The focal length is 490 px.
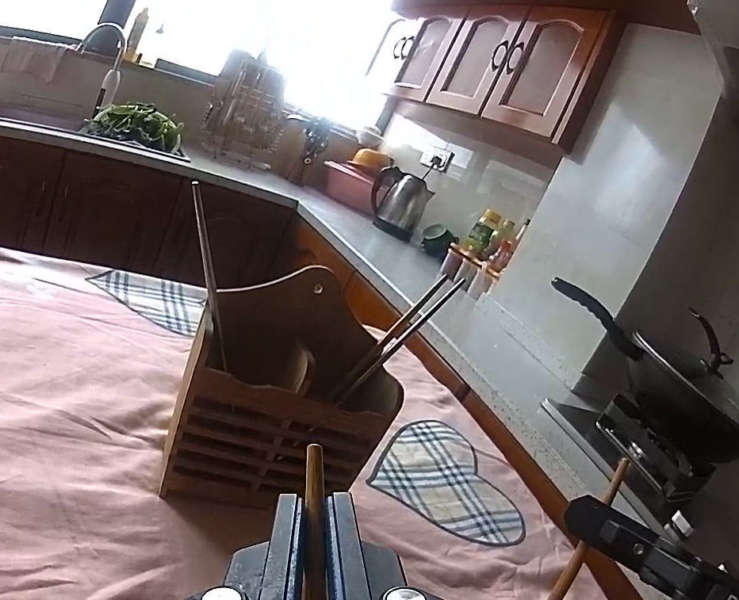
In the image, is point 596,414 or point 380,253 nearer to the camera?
point 596,414

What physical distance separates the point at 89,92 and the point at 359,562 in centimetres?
190.6

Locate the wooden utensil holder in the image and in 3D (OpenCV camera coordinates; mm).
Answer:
(277, 410), at (-61, 73, 315)

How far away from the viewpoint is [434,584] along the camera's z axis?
1.173 feet

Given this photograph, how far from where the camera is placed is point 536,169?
147.4 centimetres

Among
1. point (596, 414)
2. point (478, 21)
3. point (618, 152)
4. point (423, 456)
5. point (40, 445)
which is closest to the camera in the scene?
point (40, 445)

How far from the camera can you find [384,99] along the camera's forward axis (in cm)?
220.4

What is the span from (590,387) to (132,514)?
0.922 metres

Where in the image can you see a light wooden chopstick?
(313,498)

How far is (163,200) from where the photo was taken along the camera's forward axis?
130.8cm

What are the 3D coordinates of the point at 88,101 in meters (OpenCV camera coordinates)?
(-0.988, -0.783, 1.487)

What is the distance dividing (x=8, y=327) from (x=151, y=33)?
1652 mm

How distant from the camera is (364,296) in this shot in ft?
3.561

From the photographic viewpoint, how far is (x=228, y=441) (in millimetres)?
315

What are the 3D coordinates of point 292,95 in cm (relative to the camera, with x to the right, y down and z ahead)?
(-29.8, -88.1, 194.6)

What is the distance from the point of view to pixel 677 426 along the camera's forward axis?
2.226ft

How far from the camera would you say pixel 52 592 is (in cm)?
19.6

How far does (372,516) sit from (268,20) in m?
2.080
